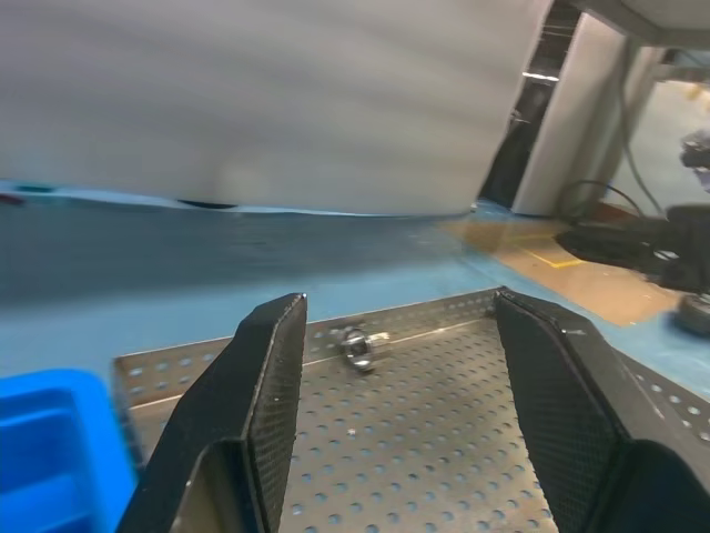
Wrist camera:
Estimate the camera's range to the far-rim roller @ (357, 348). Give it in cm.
36.5 cm
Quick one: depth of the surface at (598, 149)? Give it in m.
1.012 m
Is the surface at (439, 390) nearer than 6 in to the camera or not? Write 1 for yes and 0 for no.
0
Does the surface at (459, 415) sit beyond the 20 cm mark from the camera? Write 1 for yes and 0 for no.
1
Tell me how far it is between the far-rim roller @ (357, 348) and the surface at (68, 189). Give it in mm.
436 mm
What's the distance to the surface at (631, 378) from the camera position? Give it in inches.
2.7 in
